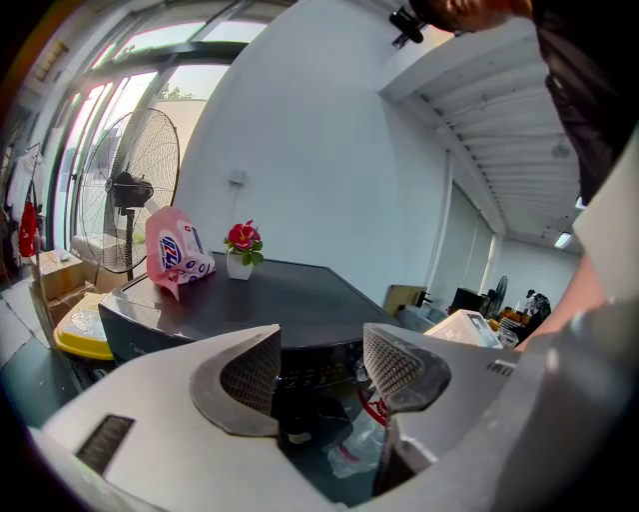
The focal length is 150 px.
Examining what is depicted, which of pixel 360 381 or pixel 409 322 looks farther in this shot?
pixel 409 322

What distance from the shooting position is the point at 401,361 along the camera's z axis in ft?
0.227

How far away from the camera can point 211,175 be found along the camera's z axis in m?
0.694

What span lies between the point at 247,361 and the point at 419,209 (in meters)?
1.665

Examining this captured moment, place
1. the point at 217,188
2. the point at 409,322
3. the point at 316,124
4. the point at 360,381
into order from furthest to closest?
1. the point at 409,322
2. the point at 316,124
3. the point at 217,188
4. the point at 360,381

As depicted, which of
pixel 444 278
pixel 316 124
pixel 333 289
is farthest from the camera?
pixel 444 278

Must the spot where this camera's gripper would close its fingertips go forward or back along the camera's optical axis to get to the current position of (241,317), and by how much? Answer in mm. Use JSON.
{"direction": "forward", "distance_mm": 114}

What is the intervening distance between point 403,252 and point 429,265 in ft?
1.779

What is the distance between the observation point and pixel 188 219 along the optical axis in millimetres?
278

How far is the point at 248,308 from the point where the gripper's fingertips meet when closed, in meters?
0.214

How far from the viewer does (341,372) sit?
0.741 feet

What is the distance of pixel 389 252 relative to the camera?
125.3cm

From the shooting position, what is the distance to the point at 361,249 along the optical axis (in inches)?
44.95

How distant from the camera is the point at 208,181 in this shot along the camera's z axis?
27.39 inches

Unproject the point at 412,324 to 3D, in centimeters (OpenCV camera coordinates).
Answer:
(84.7, 66.0, 121.9)

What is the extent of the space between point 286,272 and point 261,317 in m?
0.293

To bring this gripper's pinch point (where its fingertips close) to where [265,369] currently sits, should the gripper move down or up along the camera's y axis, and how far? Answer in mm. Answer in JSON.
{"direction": "down", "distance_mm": 24}

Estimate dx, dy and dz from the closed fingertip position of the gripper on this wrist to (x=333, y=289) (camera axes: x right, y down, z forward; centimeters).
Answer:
(2.7, 5.6, 35.2)

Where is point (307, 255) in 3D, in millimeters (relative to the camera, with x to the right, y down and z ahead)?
(-106, 6, 1001)

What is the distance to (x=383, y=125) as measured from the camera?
3.259 ft

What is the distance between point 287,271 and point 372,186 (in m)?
0.943

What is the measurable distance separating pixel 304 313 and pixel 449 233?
2.496m

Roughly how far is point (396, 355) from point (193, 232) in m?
0.408

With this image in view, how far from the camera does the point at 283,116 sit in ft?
2.452

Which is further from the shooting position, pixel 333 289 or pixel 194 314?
pixel 333 289

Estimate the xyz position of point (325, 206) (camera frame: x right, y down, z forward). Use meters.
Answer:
(0.021, -0.322, 0.977)

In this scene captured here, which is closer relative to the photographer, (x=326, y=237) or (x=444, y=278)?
(x=326, y=237)
